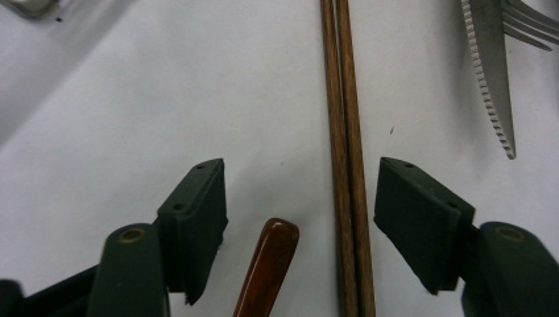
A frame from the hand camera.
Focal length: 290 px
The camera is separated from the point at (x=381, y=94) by 5.3 inches.
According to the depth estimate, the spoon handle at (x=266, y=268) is 4.7 inches from the camera.
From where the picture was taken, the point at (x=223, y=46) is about 5.1 inches away.
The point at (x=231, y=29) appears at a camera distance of 5.2 inches.
